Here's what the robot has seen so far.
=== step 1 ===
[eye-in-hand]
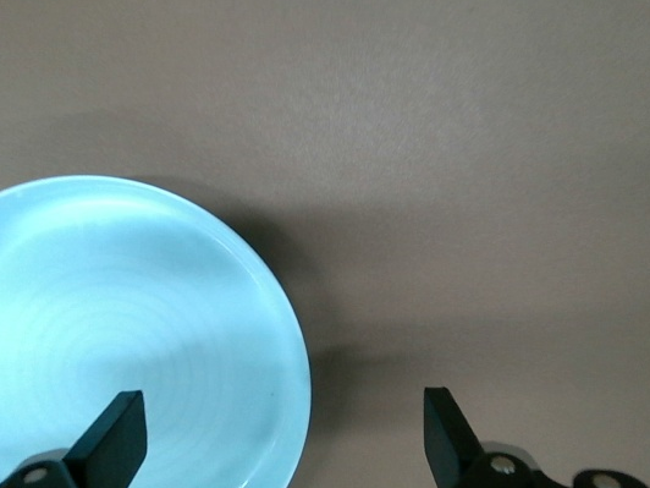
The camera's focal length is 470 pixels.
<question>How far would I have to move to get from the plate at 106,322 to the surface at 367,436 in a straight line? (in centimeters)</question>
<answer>around 13.2 cm</answer>
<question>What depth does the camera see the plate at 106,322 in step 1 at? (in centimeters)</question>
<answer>around 21.6 cm</answer>
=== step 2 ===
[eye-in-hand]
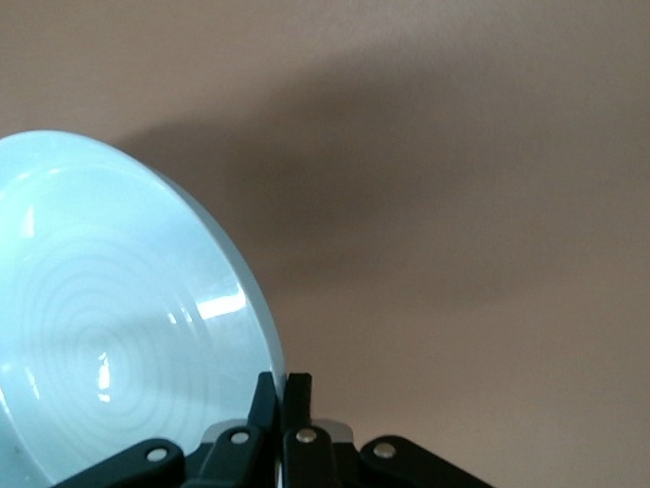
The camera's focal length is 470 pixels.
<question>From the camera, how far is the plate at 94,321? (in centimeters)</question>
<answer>around 17.8 cm</answer>
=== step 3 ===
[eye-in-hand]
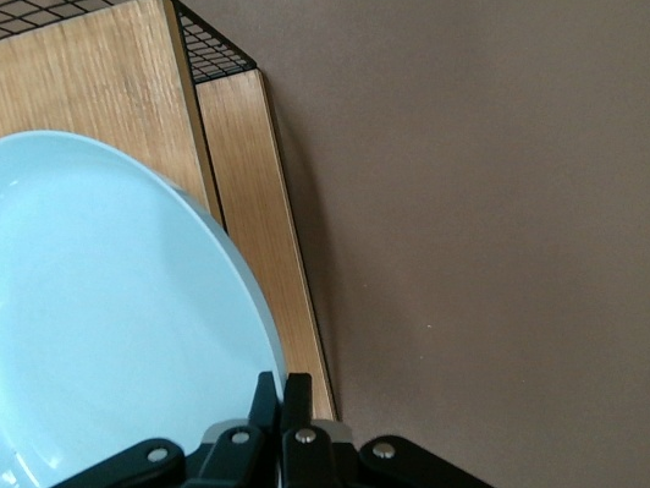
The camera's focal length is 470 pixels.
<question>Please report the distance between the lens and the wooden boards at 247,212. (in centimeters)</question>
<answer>around 34.1 cm</answer>
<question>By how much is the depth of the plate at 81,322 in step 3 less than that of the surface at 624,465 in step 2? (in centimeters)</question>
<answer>20.8 cm</answer>
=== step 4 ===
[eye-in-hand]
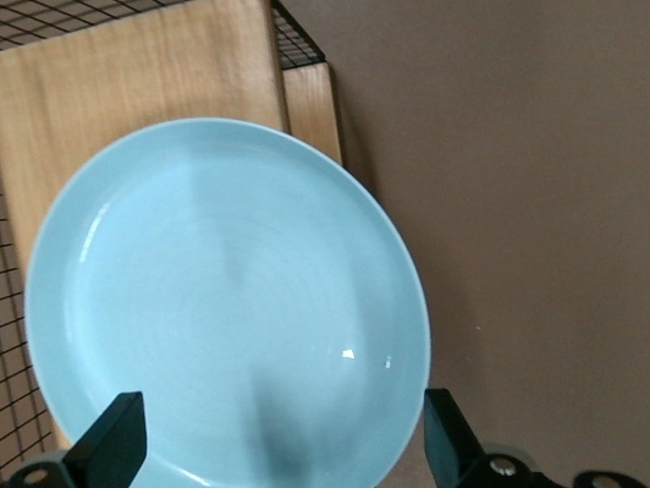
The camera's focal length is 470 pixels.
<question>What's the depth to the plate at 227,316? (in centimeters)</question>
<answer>around 20.6 cm</answer>
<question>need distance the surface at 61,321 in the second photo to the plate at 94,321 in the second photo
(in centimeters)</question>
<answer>around 1.5 cm</answer>
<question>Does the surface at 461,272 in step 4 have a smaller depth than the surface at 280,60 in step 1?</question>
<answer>no</answer>
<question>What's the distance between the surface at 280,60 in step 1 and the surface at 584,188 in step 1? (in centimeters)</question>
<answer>around 14.7 cm</answer>
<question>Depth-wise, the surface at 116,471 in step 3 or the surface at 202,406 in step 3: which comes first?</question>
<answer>the surface at 116,471 in step 3</answer>
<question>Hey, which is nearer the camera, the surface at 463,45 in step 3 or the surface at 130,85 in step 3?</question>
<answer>the surface at 130,85 in step 3</answer>
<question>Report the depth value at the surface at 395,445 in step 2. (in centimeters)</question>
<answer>around 11.2 cm</answer>
